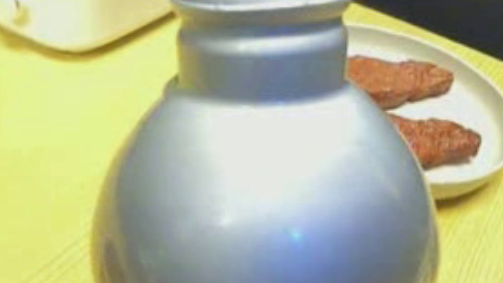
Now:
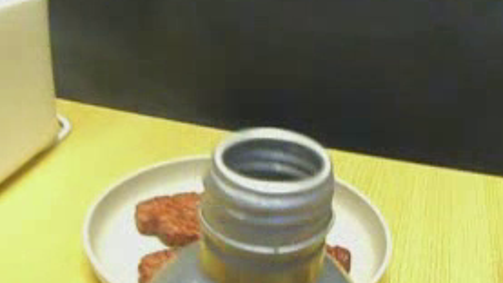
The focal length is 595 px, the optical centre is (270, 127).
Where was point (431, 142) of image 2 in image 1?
out of view
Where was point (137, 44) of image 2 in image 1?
out of view
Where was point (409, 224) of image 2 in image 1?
out of view
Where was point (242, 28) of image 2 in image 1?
out of view
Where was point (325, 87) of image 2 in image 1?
out of view
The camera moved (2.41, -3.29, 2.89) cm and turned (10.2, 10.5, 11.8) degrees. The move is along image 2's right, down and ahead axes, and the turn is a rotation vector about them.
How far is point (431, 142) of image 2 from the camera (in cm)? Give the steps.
Match in image 1: out of view, so can't triangulate
Estimated depth ≈ 64.1 cm
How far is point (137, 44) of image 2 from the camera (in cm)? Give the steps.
Match in image 1: out of view, so can't triangulate
Estimated depth ≈ 71.2 cm
